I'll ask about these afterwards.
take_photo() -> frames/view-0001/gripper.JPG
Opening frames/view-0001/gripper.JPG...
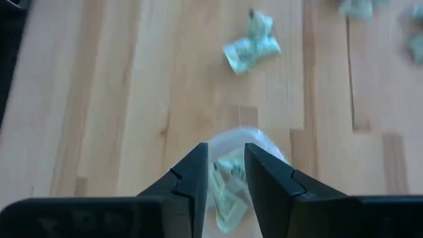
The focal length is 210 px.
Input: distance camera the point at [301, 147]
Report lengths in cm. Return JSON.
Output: {"answer_cm": 19.9}
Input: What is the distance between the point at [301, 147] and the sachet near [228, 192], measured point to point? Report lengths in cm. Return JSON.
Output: {"answer_cm": 8.0}
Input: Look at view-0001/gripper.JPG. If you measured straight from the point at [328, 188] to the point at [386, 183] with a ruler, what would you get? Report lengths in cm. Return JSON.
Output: {"answer_cm": 17.3}
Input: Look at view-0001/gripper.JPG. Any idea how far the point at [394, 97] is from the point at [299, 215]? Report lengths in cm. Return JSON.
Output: {"answer_cm": 21.0}
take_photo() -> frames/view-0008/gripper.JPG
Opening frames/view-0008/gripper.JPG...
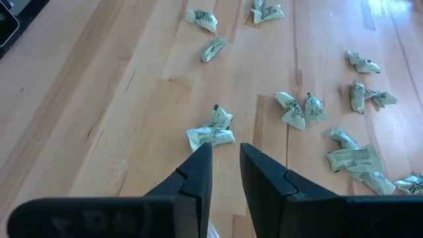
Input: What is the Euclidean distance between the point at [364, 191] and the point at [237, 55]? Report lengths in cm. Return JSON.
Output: {"answer_cm": 24.2}
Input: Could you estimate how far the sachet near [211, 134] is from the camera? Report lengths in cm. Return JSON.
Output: {"answer_cm": 24.1}
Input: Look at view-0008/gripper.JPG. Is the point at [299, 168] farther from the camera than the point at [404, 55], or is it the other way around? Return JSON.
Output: {"answer": "point at [404, 55]"}
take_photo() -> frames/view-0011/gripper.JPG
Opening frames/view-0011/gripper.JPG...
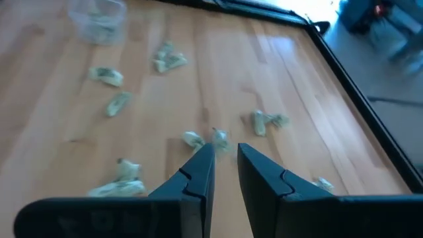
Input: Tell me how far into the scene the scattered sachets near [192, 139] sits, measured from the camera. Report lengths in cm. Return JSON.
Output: {"answer_cm": 30.0}
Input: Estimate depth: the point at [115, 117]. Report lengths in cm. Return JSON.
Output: {"answer_cm": 30.8}
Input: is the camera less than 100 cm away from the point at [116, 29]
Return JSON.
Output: {"answer": true}
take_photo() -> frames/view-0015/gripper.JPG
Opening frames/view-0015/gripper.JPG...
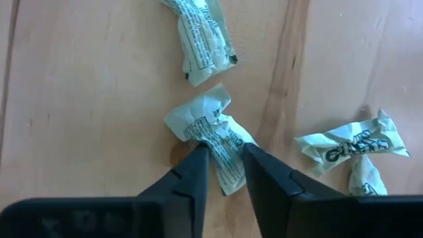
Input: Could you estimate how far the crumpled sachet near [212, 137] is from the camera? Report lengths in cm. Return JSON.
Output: {"answer_cm": 10.0}
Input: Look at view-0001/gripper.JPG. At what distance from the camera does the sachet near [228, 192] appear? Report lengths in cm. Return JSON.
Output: {"answer_cm": 18.8}
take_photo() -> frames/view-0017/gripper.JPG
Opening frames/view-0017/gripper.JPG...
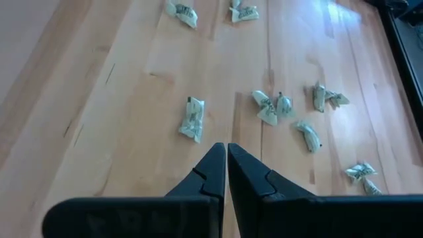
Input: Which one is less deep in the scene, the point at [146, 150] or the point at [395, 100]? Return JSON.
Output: {"answer": "point at [146, 150]"}
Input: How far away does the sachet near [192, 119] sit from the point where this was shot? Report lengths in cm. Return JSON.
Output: {"answer_cm": 26.7}
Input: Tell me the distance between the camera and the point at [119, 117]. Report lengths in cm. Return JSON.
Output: {"answer_cm": 24.5}
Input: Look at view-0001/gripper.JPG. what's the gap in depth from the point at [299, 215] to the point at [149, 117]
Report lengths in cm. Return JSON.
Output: {"answer_cm": 16.0}
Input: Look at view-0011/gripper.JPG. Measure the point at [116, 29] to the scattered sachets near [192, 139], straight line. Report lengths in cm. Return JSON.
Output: {"answer_cm": 26.1}
